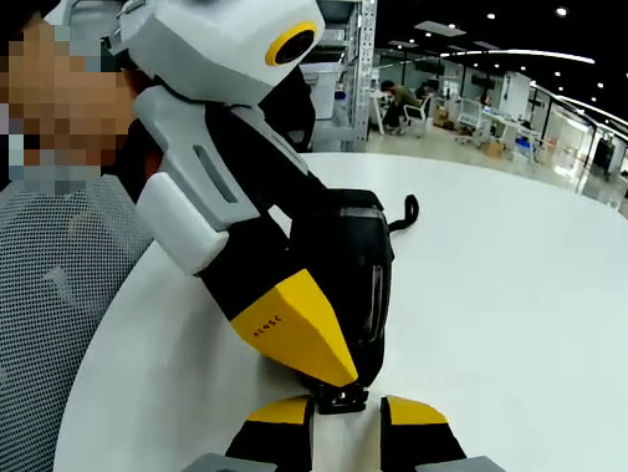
**I'm wondering how far the spot at <332, 96> is from the spot at <212, 437>.
(a) 201.0 centimeters
(b) 108.1 centimeters**
b

**Find the depth of the spot at <332, 96>.
(a) 315.0 centimeters
(b) 172.8 centimeters
(c) 94.8 centimeters
(d) 574.1 centimeters**
c

**Tell me: the spot at <195, 309> or the spot at <265, 87>, which is nearer the camera?
(a) the spot at <195, 309>
(b) the spot at <265, 87>**
b

**Range to the spot at <161, 153>?
(a) 12.6 centimeters
(b) 22.0 centimeters
(c) 7.2 centimeters**
c

**Report the depth value at the spot at <404, 125>.
(a) 331.3 centimeters
(b) 491.8 centimeters**
a

